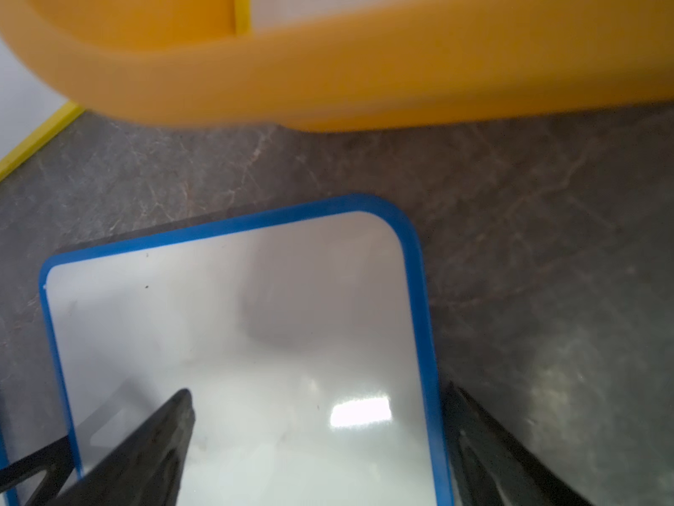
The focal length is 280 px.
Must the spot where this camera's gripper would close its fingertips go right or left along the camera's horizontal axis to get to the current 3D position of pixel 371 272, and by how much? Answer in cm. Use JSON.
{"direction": "right", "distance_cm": 1.9}

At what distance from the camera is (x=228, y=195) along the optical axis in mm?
116

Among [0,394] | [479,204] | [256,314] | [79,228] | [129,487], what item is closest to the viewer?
[129,487]

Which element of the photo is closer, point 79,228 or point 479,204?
point 479,204

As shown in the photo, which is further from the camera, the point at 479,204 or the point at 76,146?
the point at 76,146

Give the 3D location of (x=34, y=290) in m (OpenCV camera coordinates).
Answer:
(-0.190, 0.022, 0.164)

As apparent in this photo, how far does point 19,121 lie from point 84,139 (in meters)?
0.050

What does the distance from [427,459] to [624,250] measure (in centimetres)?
8.7

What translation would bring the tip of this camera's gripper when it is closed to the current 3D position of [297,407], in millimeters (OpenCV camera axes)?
(-10, 12, 23)

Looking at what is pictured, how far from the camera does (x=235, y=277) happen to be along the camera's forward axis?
0.395 feet

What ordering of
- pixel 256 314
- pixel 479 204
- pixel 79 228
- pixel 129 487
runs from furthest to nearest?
pixel 79 228 > pixel 256 314 > pixel 479 204 > pixel 129 487

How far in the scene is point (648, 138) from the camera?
7.9cm

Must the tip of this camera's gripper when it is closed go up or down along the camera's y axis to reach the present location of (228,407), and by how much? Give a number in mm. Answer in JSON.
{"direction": "down", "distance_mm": 19}

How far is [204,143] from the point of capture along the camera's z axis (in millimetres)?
116

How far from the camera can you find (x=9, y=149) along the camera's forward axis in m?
0.149

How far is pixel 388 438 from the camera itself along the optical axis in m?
0.110

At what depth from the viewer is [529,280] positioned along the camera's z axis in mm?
91

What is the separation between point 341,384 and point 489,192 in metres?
0.082

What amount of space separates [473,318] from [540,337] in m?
0.019

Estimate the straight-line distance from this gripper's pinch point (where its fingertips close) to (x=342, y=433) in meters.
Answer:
0.028

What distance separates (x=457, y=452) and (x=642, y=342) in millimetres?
60

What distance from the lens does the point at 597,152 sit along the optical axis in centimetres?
8.2

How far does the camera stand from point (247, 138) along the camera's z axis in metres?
0.110

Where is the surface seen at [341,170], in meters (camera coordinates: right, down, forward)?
(0.001, -0.028, 0.102)

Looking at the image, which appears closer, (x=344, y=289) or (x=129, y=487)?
(x=129, y=487)

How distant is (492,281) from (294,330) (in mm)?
73

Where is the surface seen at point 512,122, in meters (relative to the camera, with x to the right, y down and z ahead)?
(0.051, -0.036, 0.087)
